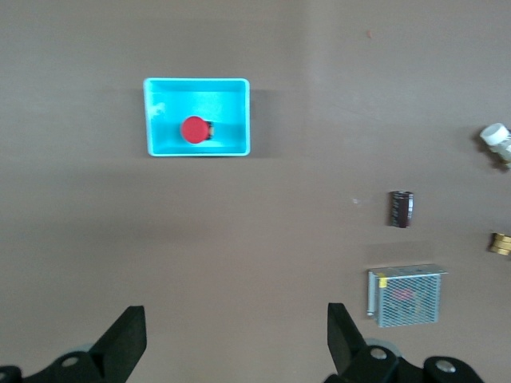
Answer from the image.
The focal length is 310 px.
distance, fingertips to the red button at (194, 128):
12.6 inches.
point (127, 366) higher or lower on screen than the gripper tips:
Lower.
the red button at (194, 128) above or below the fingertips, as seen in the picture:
Above.
